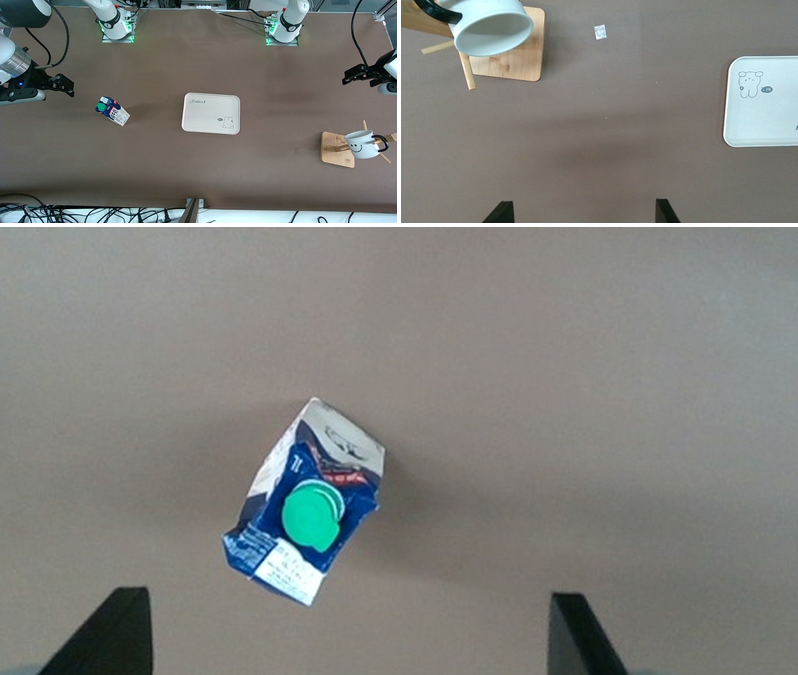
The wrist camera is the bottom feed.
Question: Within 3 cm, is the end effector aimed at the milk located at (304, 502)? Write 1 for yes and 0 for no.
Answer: 0

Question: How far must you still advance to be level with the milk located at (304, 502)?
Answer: approximately 20.3 cm

